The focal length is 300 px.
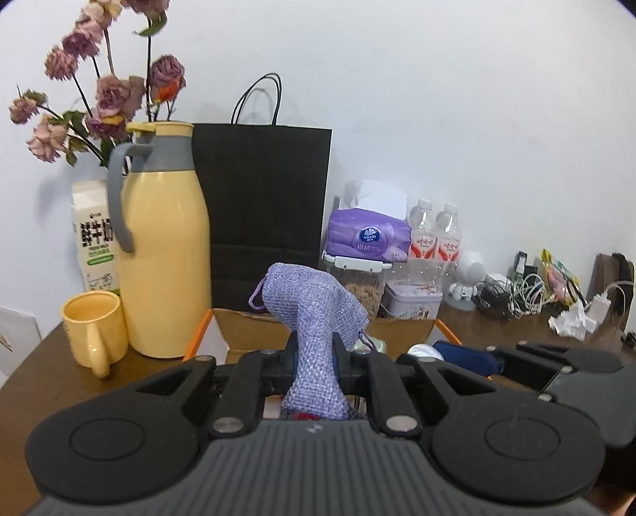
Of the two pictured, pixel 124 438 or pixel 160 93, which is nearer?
pixel 124 438

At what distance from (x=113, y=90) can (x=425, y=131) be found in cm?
58.2

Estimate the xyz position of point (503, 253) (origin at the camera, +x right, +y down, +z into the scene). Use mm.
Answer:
(499, -32, 678)

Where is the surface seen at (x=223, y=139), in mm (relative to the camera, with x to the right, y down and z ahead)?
(-151, -204, 435)

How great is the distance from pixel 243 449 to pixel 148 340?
37.8cm

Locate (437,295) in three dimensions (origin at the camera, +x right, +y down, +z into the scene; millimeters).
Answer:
(232, 57, 539)

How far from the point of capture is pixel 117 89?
279 millimetres

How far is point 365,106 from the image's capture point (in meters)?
0.532

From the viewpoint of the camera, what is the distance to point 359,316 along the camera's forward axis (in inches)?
6.15

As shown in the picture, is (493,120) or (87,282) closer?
(87,282)

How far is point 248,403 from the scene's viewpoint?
0.225 ft

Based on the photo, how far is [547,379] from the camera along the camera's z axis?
0.440ft

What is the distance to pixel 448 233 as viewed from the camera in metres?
0.603

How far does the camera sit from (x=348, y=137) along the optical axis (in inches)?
21.68

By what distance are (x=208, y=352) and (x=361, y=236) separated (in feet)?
0.950

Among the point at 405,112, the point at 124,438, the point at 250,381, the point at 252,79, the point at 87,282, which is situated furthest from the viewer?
the point at 405,112

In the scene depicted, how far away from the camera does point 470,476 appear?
0.128 ft

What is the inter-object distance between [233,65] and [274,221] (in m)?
0.338

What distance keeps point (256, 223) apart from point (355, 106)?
309 millimetres

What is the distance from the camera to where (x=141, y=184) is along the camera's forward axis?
0.305 meters

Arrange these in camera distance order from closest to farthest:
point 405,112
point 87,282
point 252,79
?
point 87,282 → point 252,79 → point 405,112

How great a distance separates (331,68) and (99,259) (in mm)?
556

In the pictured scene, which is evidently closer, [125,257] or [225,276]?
[125,257]
